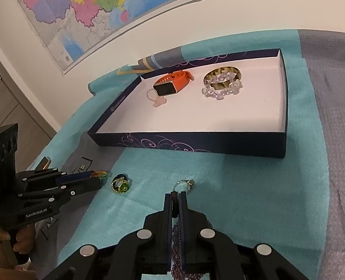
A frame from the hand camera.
Question: Can you tell if the spot at (48, 242) is closer to the camera than the spot at (307, 237)? Return a boolean.
Answer: false

Question: depth of the spot at (193, 99)
(in mm)
Answer: 270

Question: At what distance from the camera does the spot at (89, 108) appear? (in mm)
Answer: 515

